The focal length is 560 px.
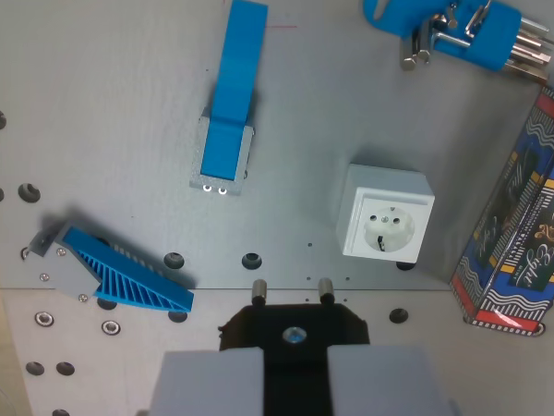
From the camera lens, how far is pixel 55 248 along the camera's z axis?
44.9 cm

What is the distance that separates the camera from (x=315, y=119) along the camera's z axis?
443mm

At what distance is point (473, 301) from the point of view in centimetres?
45.9

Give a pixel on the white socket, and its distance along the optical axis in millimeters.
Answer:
(385, 224), 450 millimeters

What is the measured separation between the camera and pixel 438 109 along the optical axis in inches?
17.31

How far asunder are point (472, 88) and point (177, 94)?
0.228 meters

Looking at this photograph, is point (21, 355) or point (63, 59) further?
point (21, 355)

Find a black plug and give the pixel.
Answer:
(294, 328)

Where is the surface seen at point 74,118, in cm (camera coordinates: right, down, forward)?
(-15.8, -7.0, 44.1)

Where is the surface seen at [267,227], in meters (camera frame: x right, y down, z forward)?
(-0.008, 0.018, 0.488)

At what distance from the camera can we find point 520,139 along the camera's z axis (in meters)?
0.443

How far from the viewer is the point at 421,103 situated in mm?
437

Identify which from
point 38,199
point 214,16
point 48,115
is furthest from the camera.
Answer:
point 38,199

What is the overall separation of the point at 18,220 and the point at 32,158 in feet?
0.204

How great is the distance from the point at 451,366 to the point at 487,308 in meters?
0.139

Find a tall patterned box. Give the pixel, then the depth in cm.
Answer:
(524, 224), 41.4 cm

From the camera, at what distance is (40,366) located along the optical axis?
0.559 meters

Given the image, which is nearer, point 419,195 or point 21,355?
point 419,195

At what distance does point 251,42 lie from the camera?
401 millimetres

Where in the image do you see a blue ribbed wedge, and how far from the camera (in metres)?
[124, 281], 0.473 metres

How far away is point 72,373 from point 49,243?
17.1cm
